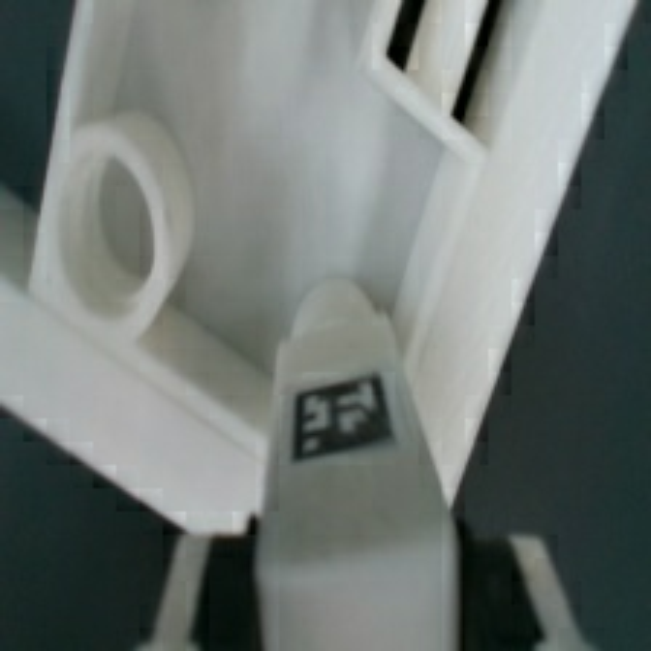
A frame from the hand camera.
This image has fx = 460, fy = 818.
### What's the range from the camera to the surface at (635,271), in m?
approximately 0.160m

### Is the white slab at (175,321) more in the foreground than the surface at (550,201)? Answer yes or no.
no

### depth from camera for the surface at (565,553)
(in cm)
approximately 18.0cm

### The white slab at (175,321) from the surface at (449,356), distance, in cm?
approximately 8.5cm

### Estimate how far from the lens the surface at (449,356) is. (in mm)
approximately 132mm

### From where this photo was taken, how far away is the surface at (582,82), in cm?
approximately 12.0cm

